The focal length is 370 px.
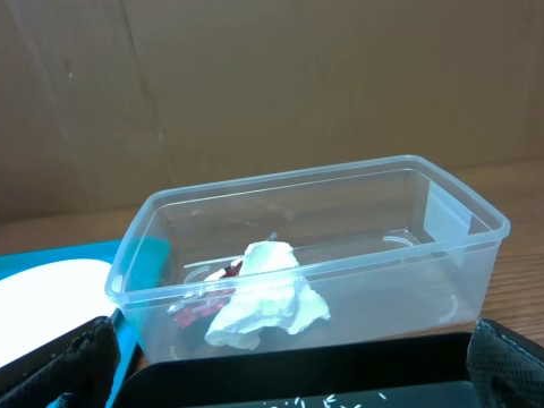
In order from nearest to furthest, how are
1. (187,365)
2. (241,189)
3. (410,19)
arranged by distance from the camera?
(187,365), (241,189), (410,19)

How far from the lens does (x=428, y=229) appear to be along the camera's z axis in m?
0.41

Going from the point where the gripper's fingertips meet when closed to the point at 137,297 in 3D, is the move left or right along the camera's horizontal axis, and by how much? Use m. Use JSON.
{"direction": "left", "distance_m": 0.100}

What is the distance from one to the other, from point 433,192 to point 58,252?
1.563ft

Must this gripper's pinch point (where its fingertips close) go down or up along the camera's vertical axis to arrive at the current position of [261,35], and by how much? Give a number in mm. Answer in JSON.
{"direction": "up", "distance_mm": 276}

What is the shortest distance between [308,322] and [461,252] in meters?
0.13

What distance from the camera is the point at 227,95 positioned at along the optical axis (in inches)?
22.21

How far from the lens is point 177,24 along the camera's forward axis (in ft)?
1.70

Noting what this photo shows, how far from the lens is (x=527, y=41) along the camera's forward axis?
1.761ft

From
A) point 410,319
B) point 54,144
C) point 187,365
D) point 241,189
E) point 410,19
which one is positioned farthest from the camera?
point 54,144

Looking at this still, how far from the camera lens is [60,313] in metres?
0.39

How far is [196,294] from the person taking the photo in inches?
10.55

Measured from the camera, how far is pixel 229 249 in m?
0.46

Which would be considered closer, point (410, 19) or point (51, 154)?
point (410, 19)

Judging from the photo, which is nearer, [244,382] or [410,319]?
[244,382]

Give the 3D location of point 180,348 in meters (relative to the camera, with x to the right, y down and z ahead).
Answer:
(-0.073, 0.116, 0.298)

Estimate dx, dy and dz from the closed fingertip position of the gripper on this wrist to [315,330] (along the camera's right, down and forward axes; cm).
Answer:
(3.2, 7.2, 21.2)

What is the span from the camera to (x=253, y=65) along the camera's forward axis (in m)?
0.55

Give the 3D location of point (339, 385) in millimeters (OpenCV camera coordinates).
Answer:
(50, 136, 271)

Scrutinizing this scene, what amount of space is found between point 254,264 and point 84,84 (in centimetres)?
39.9

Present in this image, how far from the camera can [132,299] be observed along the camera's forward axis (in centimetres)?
26.6

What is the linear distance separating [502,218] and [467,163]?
1.264ft

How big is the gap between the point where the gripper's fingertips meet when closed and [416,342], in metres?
0.20

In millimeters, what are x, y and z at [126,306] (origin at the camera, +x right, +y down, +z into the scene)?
(-104, 74, 268)

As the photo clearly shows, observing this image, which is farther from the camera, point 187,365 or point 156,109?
point 156,109

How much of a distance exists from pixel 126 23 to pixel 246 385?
492mm

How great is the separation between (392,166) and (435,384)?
23.8 centimetres
